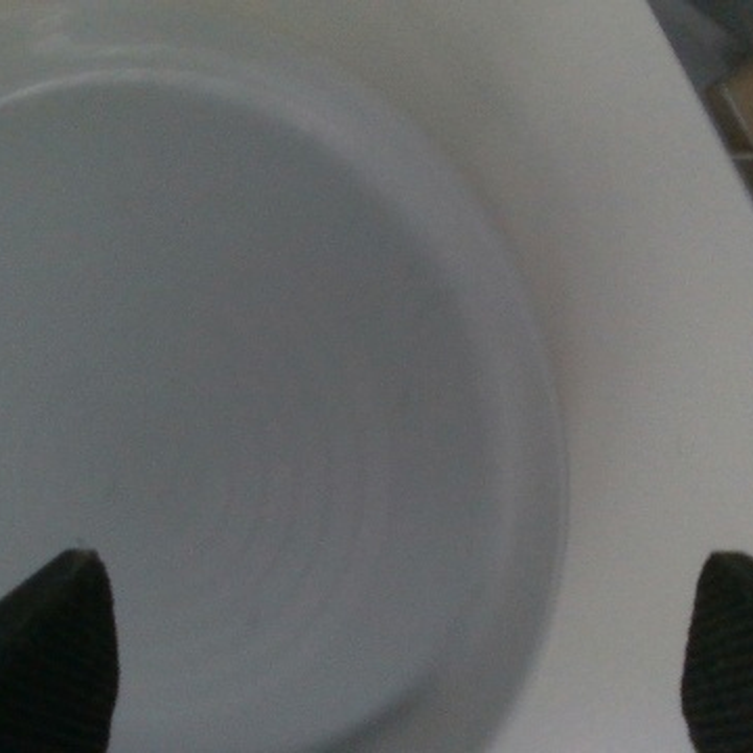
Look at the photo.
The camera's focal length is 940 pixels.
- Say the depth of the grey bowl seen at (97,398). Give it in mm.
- 215 mm
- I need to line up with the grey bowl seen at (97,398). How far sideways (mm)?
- left by 64 mm
